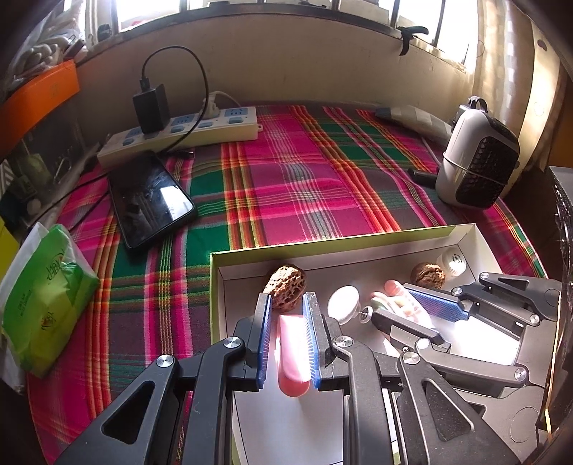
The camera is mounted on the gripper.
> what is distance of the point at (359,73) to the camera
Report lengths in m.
0.344 m
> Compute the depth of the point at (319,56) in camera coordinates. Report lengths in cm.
31.1 cm
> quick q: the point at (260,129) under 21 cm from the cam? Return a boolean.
false
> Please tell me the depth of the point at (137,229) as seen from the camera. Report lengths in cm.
16.7 cm
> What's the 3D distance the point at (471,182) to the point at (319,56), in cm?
35.2 cm
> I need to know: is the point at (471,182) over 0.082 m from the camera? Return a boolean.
true
